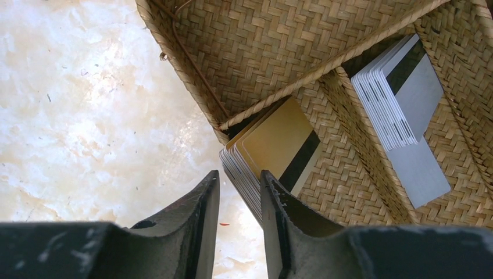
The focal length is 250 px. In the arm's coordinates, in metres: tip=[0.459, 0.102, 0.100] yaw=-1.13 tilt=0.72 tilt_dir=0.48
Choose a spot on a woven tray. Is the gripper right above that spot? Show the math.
Woven tray: at (272, 49)
Spot straight below the gripper: (239, 175)
Gap right in the picture ≈ 0.024 m
Gap up in the picture ≈ 0.086 m
Picture right, in the arm's axes = (cos(yaw), sin(yaw)) = (cos(-1.13), sin(-1.13)) = (0.427, -0.904)
Picture up, in the arm's axes = (-sin(yaw), cos(yaw)) = (0.904, 0.427)
Move = gap right × picture right + gap up × picture up = 0.024 × (0.427, -0.904) + 0.086 × (0.904, 0.427) = (0.088, 0.015) m
Target = tip + move = (0.459, 0.102) + (0.088, 0.015) = (0.547, 0.117) m
Length of the move = √(0.088² + 0.015²) = 0.089 m
Lined up (within 0.02 m)? 0.089 ≥ 0.02, so no
